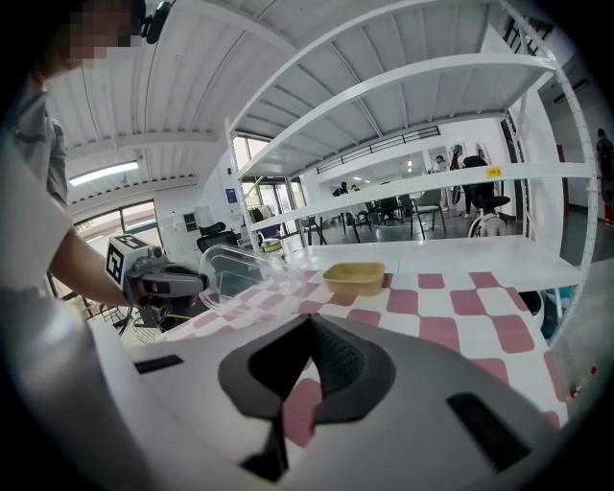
What's farther from the viewpoint: point (393,213) or point (301,191)?
point (301,191)
What's the camera depth reading for point (257,296)?
0.21 m
Which is closer to where the photo was taken from, point (437,224) or point (174,230)?
point (437,224)
